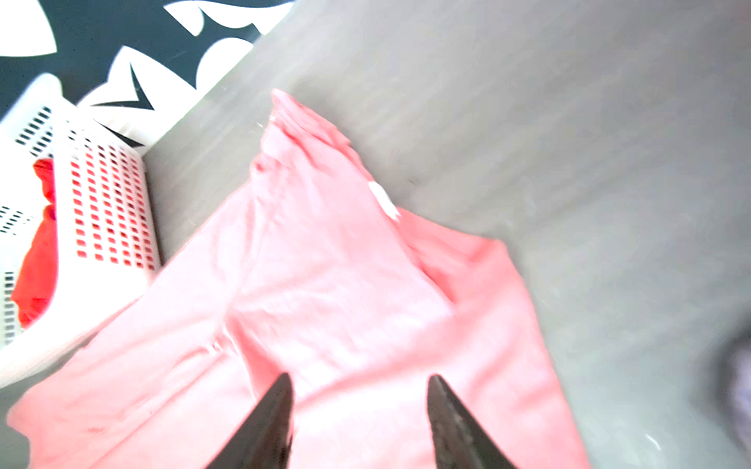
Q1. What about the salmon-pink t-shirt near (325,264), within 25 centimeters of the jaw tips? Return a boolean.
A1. True

